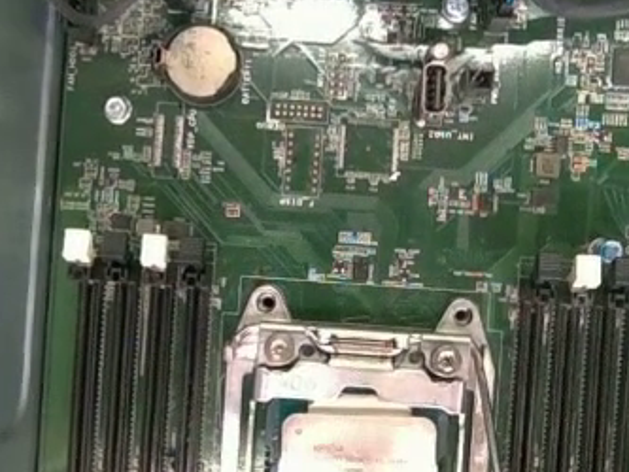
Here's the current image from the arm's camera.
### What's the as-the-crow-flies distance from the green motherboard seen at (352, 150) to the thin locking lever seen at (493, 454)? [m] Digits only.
0.095

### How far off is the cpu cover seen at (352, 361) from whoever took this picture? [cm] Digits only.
20.6

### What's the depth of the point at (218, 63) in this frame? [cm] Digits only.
21.1

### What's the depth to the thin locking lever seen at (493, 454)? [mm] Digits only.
208

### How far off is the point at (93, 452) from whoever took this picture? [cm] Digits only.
21.1

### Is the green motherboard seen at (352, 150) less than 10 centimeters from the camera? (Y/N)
N

